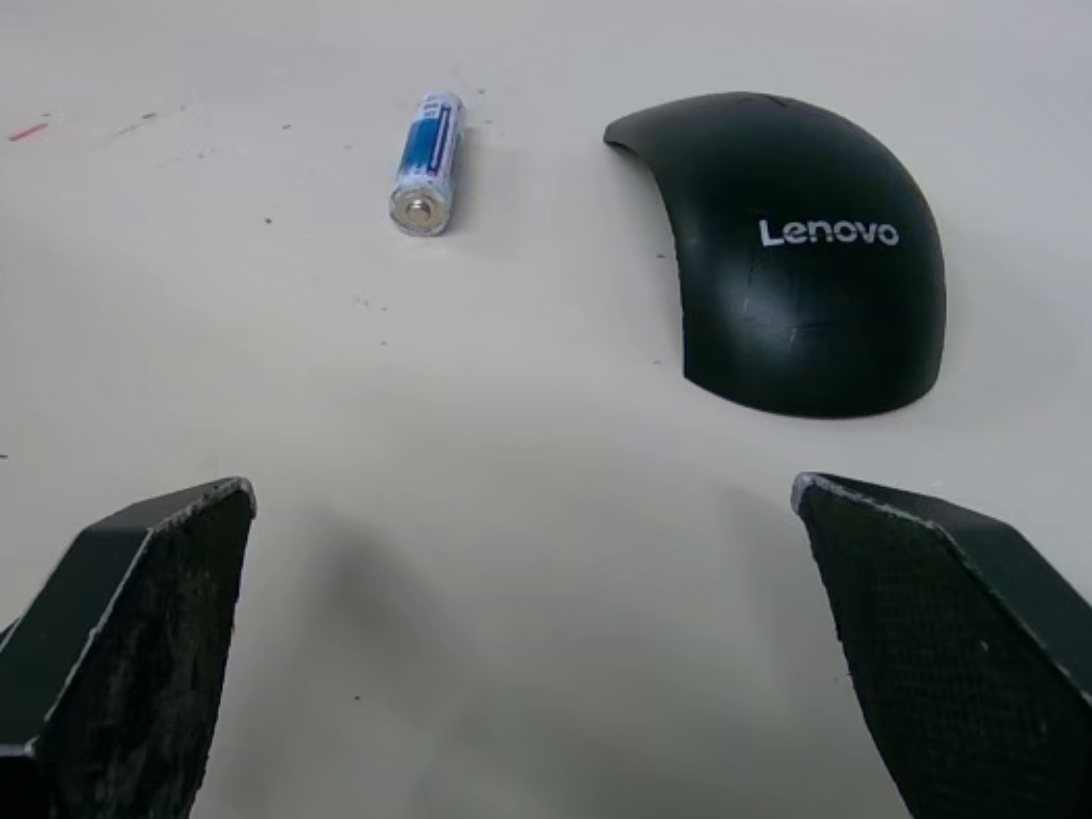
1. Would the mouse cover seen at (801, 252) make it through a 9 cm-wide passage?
Yes
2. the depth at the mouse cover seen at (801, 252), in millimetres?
145
